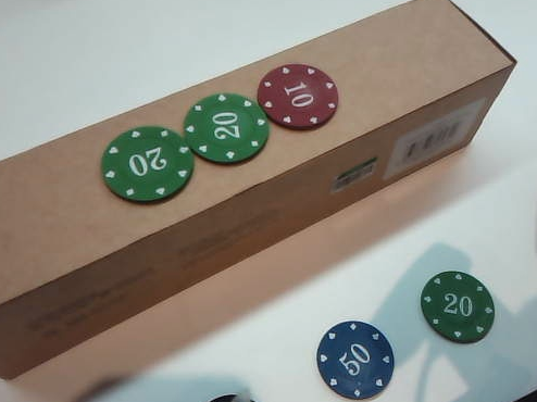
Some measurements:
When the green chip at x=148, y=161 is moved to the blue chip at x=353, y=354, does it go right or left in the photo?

right

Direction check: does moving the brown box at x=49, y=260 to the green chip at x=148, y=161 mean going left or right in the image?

right

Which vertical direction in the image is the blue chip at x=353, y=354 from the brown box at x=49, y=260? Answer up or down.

down

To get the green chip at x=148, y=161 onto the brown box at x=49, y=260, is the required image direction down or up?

down

